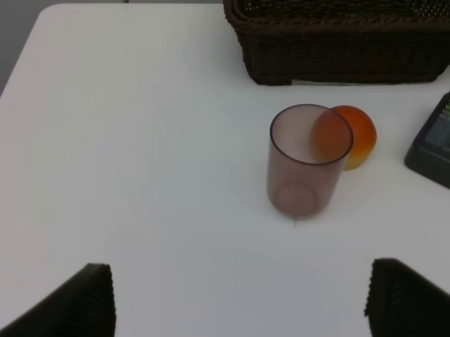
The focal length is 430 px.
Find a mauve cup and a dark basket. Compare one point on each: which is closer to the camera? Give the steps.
Mauve cup: pixel (304, 173), depth: about 35.4 cm
Dark basket: pixel (349, 41), depth: about 46.1 cm
Depths: 35.4 < 46.1
Closer: mauve cup
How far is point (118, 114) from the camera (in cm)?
51.4
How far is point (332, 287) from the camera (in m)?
0.386
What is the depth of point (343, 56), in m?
0.484
